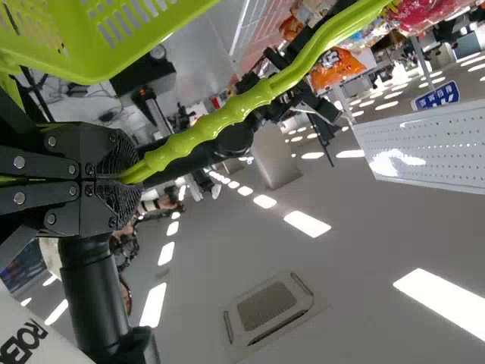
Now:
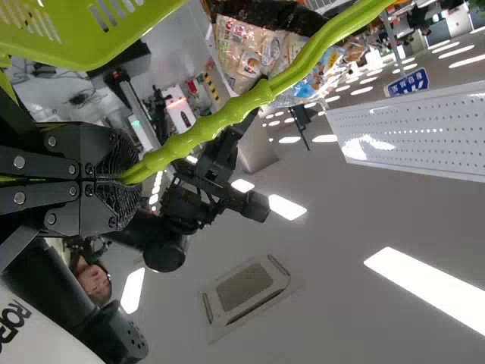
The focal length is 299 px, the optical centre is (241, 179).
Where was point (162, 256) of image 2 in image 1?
moved
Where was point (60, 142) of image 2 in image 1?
on the gripper
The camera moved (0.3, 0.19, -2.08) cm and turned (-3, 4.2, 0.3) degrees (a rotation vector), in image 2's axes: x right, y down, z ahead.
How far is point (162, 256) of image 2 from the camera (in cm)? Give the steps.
Same point in image 1: it moved, so can't triangulate
Depth by eye ≈ 50.9 cm
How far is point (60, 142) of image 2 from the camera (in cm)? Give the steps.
Same point in image 1: it moves with the camera, so can't triangulate
Depth by eye ≈ 13.5 cm
